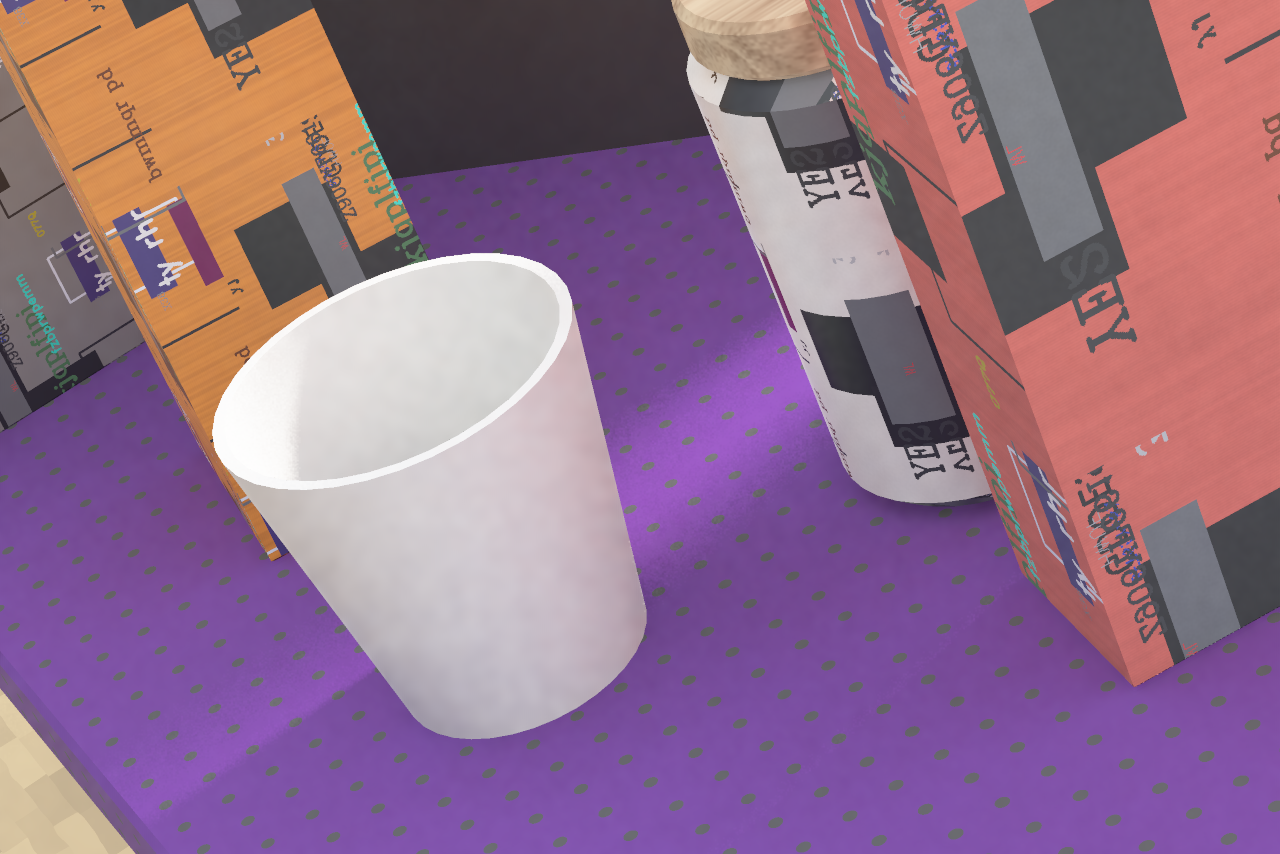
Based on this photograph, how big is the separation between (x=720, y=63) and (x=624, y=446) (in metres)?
0.155

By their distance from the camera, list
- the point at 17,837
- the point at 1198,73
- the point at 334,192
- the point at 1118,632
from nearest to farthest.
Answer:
1. the point at 1198,73
2. the point at 1118,632
3. the point at 334,192
4. the point at 17,837

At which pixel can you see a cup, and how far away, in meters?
(465,525), 0.855 meters

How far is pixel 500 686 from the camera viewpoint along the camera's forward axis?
887mm

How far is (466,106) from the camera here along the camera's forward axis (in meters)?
1.115

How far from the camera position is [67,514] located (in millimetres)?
1050

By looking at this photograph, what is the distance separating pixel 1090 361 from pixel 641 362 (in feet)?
0.772

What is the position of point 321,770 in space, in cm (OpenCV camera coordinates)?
(-7.4, 8.0, 91.2)

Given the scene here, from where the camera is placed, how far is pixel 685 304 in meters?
1.025

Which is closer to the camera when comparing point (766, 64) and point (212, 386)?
point (766, 64)

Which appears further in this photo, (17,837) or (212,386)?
(17,837)

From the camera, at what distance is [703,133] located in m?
1.095

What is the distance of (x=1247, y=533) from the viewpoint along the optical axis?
0.825 m

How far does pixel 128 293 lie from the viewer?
984mm

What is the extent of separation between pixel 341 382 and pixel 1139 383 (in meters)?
0.208

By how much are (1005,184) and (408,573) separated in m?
0.174

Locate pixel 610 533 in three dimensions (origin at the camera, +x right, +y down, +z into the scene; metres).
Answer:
(-0.007, 0.024, 0.889)

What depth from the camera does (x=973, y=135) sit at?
76.1 cm
